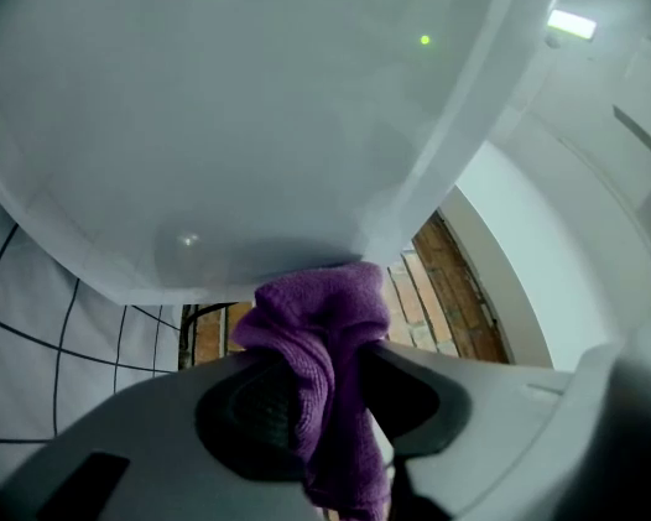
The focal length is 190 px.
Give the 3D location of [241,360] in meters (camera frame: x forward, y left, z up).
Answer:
(0.068, 0.034, -0.041)

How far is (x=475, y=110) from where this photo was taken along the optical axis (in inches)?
1.96

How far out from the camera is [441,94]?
45 mm

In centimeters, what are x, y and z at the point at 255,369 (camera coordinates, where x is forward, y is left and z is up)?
(6.4, 2.6, -4.2)

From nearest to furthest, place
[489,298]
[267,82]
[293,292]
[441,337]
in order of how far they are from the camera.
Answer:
[267,82]
[293,292]
[441,337]
[489,298]

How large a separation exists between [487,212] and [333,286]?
0.592 meters

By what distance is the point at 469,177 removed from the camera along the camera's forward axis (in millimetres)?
543

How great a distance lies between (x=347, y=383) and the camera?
0.085 m

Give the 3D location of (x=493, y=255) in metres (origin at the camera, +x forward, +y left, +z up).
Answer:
(0.379, -0.422, 0.007)

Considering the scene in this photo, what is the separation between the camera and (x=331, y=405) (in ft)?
0.275

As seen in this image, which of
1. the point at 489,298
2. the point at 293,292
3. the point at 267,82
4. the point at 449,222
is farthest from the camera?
the point at 449,222

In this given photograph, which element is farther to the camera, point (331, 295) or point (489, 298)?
point (489, 298)

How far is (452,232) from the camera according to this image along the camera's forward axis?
0.517 m

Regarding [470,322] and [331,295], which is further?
[470,322]

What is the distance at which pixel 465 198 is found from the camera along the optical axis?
44.2 cm

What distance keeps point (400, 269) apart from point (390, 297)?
0.284 ft

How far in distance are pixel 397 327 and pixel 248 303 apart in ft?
0.987

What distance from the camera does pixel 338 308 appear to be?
0.091 metres

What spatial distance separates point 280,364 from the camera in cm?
7.6

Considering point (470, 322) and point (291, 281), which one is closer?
point (291, 281)

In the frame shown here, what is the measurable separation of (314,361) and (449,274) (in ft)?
1.700

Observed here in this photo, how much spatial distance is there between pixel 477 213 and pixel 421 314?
1.038 ft

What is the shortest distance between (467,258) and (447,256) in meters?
0.060
